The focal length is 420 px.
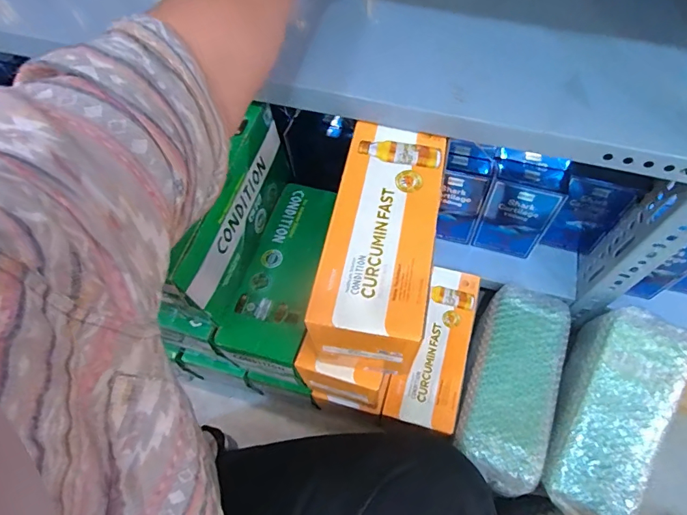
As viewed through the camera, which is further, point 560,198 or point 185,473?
point 560,198

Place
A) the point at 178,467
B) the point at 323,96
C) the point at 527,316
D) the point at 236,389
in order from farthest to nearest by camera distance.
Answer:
the point at 236,389 > the point at 527,316 > the point at 323,96 > the point at 178,467

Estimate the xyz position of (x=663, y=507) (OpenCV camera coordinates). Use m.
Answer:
(0.453, 0.353, 0.556)

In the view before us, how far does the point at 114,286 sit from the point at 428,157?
0.940 ft

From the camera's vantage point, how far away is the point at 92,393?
0.255m

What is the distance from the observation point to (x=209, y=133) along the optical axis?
0.286m

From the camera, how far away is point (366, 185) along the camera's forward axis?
38.9 cm

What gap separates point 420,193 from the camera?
383 millimetres

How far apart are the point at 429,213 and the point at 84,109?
25.6cm

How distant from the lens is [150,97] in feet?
0.810

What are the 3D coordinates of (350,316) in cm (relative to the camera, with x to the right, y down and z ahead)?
(0.6, 4.6, 33.1)

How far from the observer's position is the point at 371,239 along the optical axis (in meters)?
0.363

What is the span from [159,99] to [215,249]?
193 millimetres

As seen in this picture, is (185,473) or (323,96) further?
(323,96)

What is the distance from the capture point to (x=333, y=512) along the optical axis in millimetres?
410

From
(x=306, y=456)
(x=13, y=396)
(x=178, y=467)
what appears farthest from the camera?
(x=306, y=456)

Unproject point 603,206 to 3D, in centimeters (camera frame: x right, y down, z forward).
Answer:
(34.8, -6.9, 53.0)

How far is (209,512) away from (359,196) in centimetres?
26.9

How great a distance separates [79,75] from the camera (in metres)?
0.242

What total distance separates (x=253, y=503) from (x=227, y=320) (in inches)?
7.63

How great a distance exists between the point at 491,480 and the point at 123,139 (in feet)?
1.682

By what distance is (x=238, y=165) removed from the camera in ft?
1.431

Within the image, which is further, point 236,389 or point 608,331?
point 236,389
